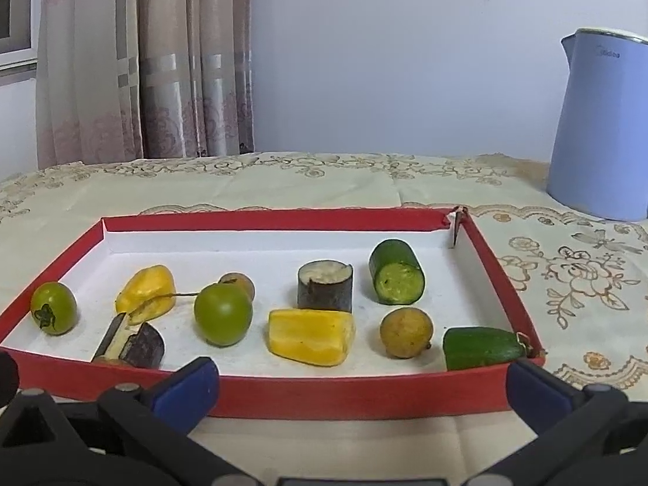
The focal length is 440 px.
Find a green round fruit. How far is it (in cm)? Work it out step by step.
Position in the image: (221, 308)
Edge pixels: (223, 283), (223, 346)
Apparent span = 346 − 283 = 63 px
Physical span ≈ 3.7 cm
Depth = focal length × physical span / apparent span = 440 × 3.7 / 63 = 25.8 cm
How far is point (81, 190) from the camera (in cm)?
51.3
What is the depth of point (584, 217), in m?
0.470
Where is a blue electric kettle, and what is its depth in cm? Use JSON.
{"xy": [610, 163], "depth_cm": 45.3}
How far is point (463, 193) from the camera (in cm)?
51.3
